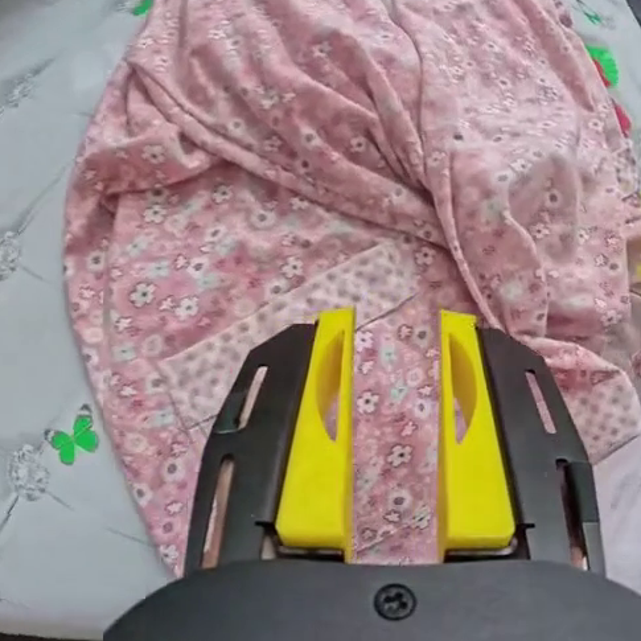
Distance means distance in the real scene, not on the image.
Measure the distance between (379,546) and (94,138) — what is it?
36.1cm

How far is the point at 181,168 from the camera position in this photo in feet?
0.808

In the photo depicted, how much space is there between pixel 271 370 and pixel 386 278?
0.173 meters

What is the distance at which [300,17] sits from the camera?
0.798 ft

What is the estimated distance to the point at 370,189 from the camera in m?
0.252

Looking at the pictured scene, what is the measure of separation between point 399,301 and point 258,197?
0.413ft

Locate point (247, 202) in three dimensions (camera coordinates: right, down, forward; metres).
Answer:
(-0.054, -0.083, 0.261)

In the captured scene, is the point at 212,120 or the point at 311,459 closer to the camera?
the point at 311,459

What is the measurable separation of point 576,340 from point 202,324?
0.909 feet

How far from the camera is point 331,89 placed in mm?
247

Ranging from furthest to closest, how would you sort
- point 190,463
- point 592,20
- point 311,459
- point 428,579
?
point 592,20
point 190,463
point 311,459
point 428,579

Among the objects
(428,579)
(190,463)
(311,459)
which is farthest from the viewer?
(190,463)

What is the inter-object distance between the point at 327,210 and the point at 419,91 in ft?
0.397

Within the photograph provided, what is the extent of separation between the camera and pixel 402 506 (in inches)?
8.91

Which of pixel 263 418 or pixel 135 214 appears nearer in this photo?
pixel 263 418

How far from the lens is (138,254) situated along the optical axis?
242 mm

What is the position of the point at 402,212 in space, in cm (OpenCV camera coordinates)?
(5.7, -7.8, 25.7)

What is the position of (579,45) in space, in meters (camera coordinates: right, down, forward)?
(0.281, -0.327, 0.289)

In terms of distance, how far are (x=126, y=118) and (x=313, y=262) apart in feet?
0.627

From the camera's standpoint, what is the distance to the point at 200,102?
257 millimetres

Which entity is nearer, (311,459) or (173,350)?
(311,459)

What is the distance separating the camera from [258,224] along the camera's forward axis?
25.7cm

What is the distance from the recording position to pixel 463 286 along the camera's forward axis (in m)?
0.258
